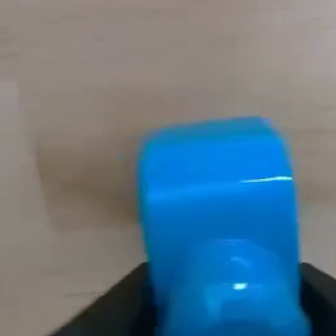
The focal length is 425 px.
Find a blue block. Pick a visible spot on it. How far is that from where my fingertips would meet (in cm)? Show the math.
Where the fingertips would meet: pixel (228, 284), depth ≈ 11.0 cm
Blue block: pixel (218, 254), depth ≈ 7.8 cm
Ahead = object depth - fingertip depth = 7.8 - 11.0 = -3.2 cm
Right of the fingertips ≈ -0.5 cm
Down from the fingertips ≈ -1.1 cm
Total distance = sqrt(ahead^2 + right^2 + down^2) = sqrt((-3.2)^2 + (-0.5)^2 + (-1.1)^2) = 3.4 cm
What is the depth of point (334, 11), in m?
0.109
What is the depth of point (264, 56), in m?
0.113
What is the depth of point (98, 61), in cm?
11.3
